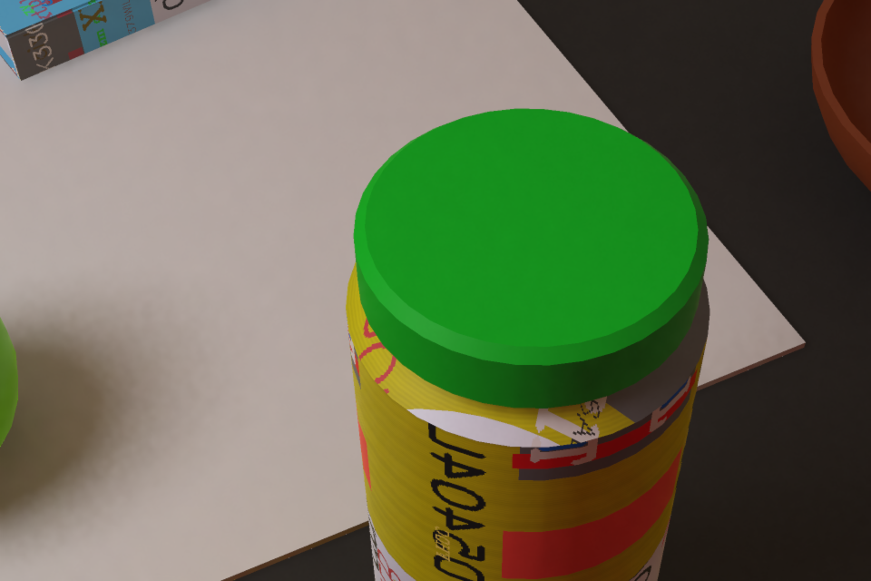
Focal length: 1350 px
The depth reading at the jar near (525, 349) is 0.204 metres.
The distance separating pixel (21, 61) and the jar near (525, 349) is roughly 0.332 metres.
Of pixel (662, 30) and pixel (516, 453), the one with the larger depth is pixel (662, 30).
